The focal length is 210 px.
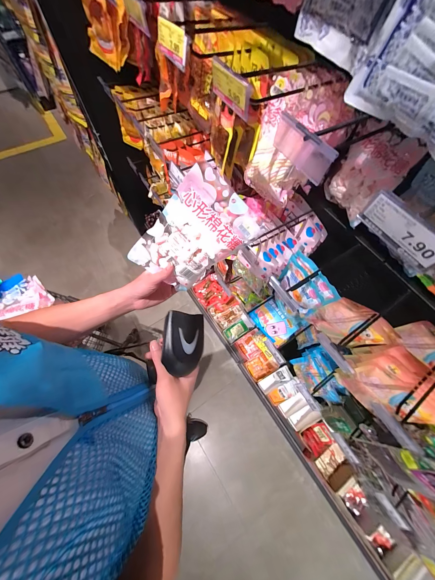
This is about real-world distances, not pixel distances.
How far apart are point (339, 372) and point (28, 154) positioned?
2.76 metres

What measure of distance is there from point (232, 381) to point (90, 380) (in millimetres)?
1131

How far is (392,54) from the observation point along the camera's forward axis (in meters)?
0.26

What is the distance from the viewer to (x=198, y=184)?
352 mm

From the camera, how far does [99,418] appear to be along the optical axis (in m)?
0.26

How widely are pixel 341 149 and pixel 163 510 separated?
2.611ft

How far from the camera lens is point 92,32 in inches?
27.89

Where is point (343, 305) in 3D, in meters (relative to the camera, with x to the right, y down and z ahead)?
(0.337, 0.041, 0.572)

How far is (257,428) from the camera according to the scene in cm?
119.3

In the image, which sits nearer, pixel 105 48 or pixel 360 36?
pixel 360 36

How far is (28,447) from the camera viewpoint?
0.18 metres

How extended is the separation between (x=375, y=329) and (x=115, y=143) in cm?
131.7

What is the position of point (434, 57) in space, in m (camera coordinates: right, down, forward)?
(0.240, -0.256, 0.235)

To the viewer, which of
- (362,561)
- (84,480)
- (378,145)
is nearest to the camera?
(84,480)

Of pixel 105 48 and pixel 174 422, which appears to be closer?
pixel 174 422

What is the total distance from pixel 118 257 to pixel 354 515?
6.417 feet

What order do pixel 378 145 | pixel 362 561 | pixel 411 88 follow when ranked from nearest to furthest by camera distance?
1. pixel 411 88
2. pixel 378 145
3. pixel 362 561

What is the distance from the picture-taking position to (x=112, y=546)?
0.20m

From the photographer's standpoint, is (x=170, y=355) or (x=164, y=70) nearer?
(x=170, y=355)

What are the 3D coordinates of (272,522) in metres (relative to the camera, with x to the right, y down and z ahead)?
(0.260, 1.108, 1.015)

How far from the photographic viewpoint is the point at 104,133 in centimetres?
101.7

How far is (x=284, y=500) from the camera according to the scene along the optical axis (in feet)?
3.40

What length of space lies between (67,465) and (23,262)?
1848mm
